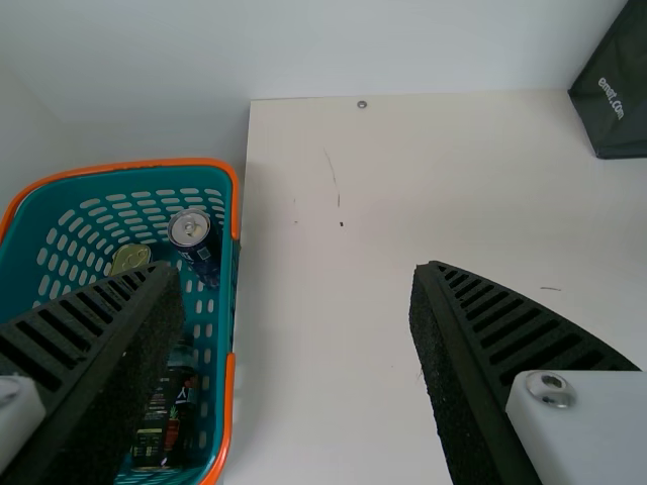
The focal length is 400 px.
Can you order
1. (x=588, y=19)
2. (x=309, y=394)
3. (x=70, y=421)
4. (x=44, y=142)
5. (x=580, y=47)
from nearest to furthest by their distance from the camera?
(x=70, y=421) < (x=309, y=394) < (x=588, y=19) < (x=580, y=47) < (x=44, y=142)

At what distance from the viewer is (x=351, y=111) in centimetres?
58.5

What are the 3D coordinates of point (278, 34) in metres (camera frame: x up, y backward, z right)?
(0.263, -0.511, -0.059)

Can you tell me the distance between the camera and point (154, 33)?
0.502 meters

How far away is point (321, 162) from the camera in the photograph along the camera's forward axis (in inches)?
21.48

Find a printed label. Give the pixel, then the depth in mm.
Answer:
(163, 418), 467 mm

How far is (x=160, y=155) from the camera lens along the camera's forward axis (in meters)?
0.696

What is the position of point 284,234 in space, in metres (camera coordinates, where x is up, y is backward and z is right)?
(0.002, -0.497, -0.049)

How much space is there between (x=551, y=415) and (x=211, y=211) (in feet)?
1.787

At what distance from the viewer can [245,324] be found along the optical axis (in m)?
0.448

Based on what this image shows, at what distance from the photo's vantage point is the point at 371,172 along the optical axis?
1.755ft

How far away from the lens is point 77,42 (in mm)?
508

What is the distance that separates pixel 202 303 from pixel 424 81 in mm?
472

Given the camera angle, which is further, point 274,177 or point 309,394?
point 274,177

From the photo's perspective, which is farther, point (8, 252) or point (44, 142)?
point (44, 142)

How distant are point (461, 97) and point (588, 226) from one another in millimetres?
255

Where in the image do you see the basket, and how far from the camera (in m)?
(229, 304), 0.399 m

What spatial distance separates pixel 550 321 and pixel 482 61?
1.854 feet

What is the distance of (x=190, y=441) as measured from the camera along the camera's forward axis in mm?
493
